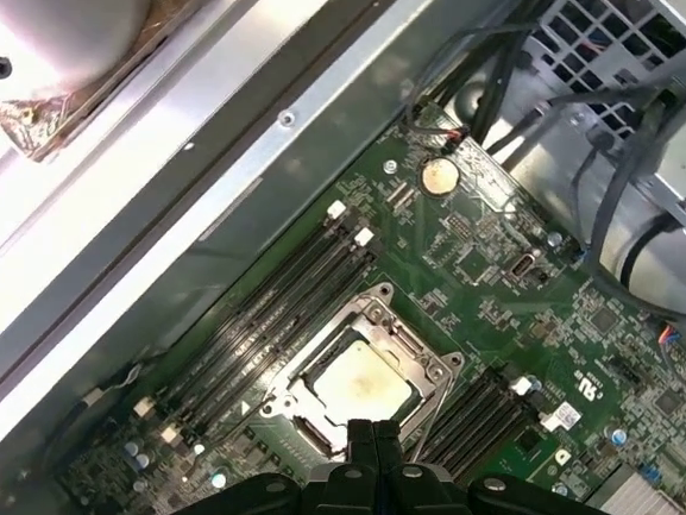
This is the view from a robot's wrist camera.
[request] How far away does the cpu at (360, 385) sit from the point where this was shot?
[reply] 25.6 cm.
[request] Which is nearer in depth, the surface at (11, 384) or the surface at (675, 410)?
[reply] The surface at (11, 384).
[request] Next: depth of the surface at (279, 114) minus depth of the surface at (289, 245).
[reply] -14.7 cm.
